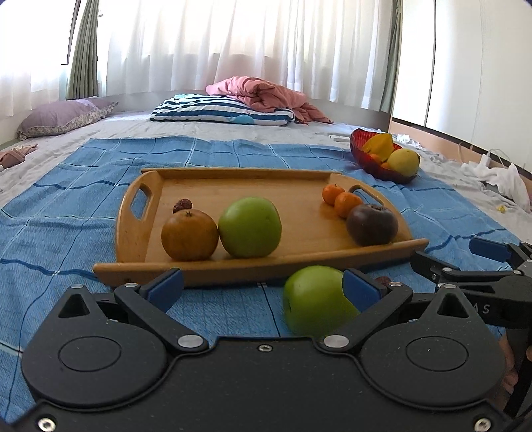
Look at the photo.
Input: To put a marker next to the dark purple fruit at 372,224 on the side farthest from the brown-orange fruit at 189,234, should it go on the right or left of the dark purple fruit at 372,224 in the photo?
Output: Right.
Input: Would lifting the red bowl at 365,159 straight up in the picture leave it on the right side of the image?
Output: Yes.
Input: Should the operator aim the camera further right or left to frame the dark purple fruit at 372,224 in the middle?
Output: Right.
